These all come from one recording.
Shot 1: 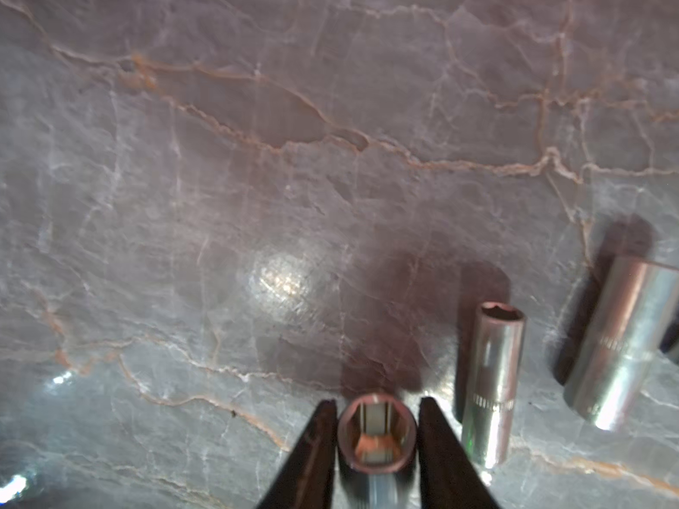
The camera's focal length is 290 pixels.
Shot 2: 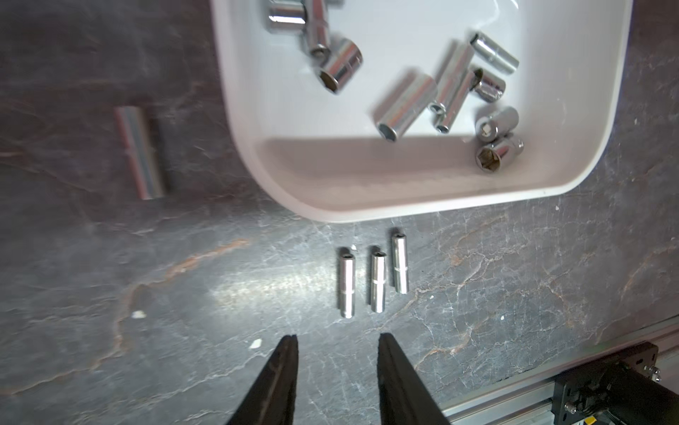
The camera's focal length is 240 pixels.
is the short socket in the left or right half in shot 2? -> right
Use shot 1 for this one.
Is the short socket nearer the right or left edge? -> right
